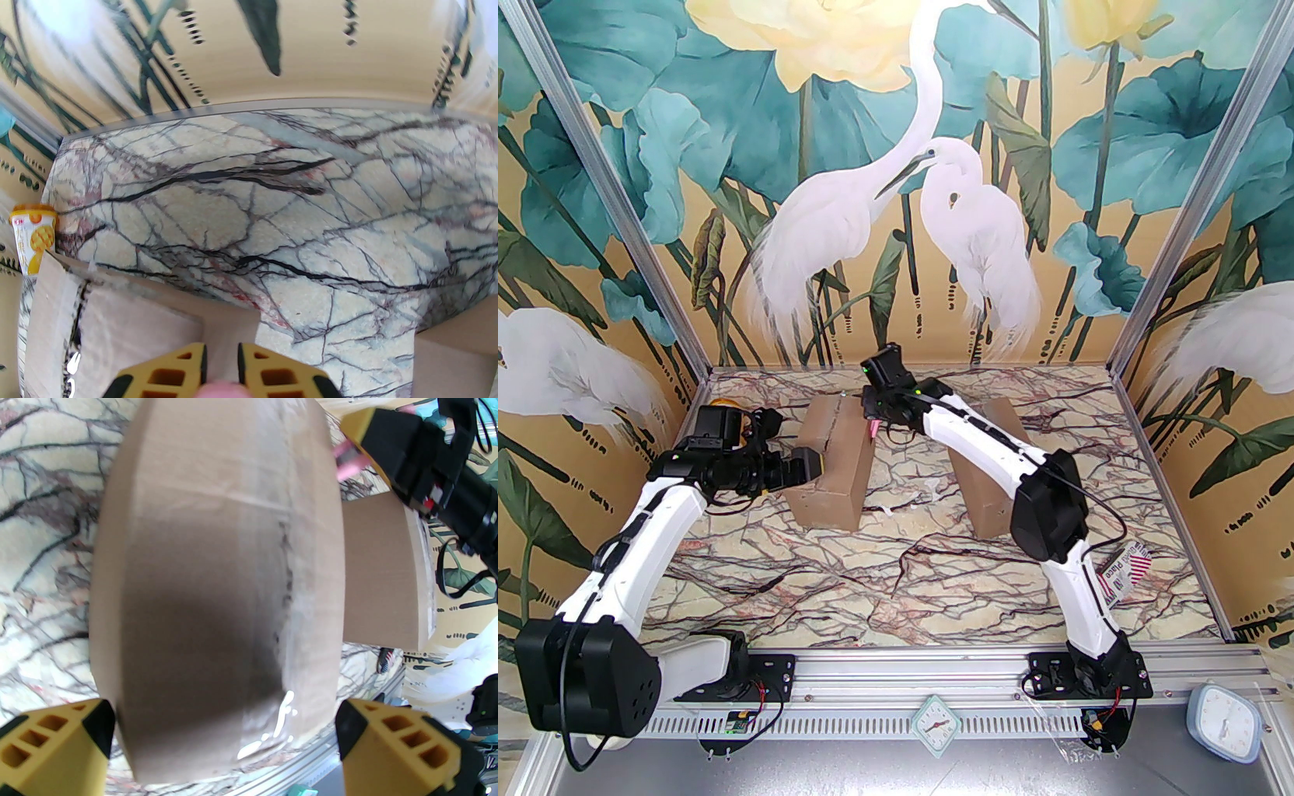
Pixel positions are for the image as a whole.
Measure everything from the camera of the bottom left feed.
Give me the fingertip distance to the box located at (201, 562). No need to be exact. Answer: 6 centimeters
